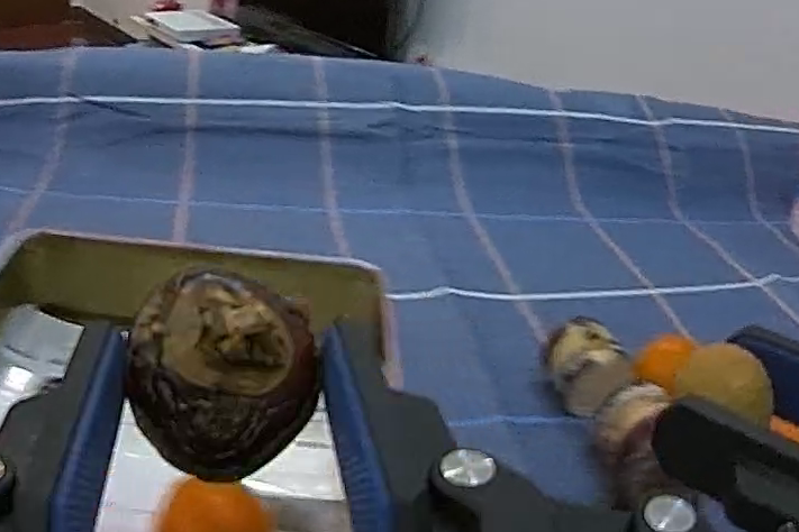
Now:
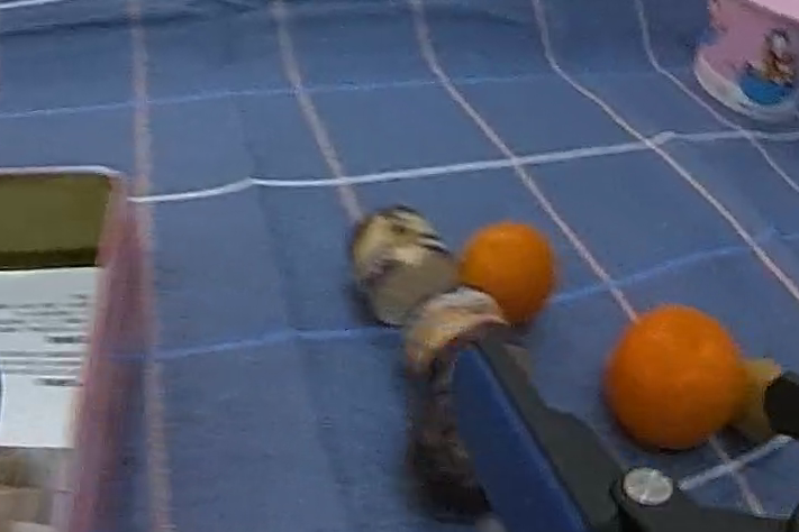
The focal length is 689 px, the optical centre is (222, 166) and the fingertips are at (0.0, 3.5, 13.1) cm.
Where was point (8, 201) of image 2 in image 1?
[269, 280]
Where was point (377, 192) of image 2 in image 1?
[548, 308]
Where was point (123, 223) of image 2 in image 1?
[386, 311]
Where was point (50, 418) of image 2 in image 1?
[308, 473]
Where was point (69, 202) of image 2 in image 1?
[333, 289]
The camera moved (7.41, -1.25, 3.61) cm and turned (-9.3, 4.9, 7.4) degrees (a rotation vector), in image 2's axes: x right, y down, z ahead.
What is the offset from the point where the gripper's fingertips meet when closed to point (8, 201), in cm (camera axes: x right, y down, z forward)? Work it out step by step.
Same point in image 1: (269, 280)
Lens distortion: small
Corrected for the turn = (269, 280) rotated by (9.3, -4.9, -7.4) degrees = (217, 164)
Parallax in x = 217 - 8 = 209 px
Pixels from centre = 217 - 222 = -5 px
Depth = (focal length · move right - pixels from centre · move ahead) / parallax = (689 · 7.41 - (-5) · 3.61) / 209 = (5105.49 - (-18.05)) / 209 = 5123.54 / 209 = 24.5 cm
Right of the camera ≈ -7.9 cm
Down from the camera ≈ 1.3 cm
Offset = (right, down, depth) - fingertips = (-7.9, 1.3, 24.5) - (0.0, 3.5, 13.1) = (-7.9, -2.2, 11.4) cm
Would closing now pinch that exact spot? no
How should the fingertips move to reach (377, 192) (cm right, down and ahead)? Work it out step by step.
Same point in image 1: (548, 308)
Lens distortion: too large to triangulate
Depth by eye ≈ 29.8 cm
Right of the camera = (x - centre x) · depth / focal length = (377 - 222) · 29.8 / 689 = 6.7 cm
Down from the camera = (y - centre y) · depth / focal length = (192 - 166) · 29.8 / 689 = 1.1 cm
Offset = (right, down, depth) - fingertips = (6.7, 1.1, 29.8) - (0.0, 3.5, 13.1) = (6.7, -2.4, 16.7) cm
Would closing now pinch that exact spot? no
